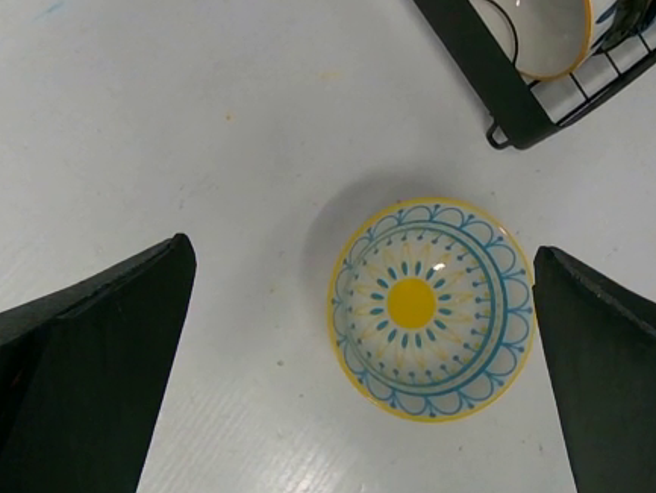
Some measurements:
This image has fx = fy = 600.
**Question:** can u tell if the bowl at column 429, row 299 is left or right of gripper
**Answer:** The bowl at column 429, row 299? right.

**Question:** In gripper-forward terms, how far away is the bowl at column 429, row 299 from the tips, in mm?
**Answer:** 101 mm more.

